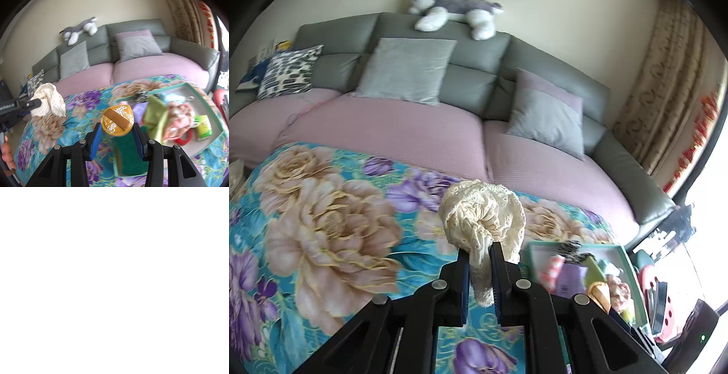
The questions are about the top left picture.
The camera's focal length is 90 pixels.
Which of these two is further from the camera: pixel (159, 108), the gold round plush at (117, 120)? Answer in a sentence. Of pixel (159, 108) and the gold round plush at (117, 120), the camera is farther from pixel (159, 108).
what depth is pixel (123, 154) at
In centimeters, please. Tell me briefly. The camera depth at pixel (123, 154) is 15.0 cm.
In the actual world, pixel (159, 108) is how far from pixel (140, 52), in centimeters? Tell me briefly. The Euclidean distance from pixel (159, 108) to pixel (140, 52) measures 65.6 cm.
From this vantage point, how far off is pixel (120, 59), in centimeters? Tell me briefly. The depth of pixel (120, 59) is 72.8 cm.
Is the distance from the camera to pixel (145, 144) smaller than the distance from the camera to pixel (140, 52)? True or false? true
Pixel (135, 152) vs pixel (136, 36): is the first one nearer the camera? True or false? true
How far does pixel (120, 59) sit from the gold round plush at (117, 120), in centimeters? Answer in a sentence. Going straight from the gold round plush at (117, 120) to pixel (120, 59) covers 73.4 cm.
